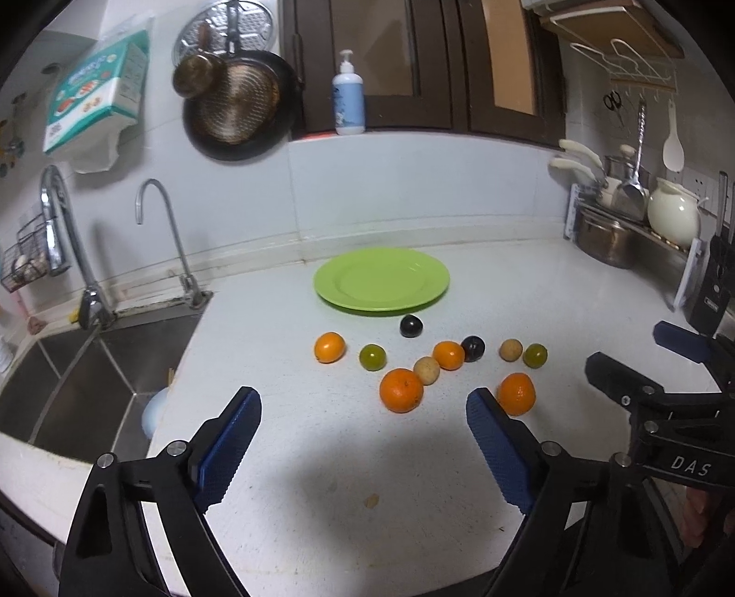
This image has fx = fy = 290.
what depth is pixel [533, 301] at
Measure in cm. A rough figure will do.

40 centimeters.

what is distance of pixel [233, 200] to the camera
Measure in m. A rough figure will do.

0.50 meters.

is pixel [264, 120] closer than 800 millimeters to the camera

Yes.

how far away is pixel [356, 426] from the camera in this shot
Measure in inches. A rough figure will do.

10 inches.

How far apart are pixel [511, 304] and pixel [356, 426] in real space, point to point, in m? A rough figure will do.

0.30 meters.

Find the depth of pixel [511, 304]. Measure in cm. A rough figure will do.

40 centimeters.

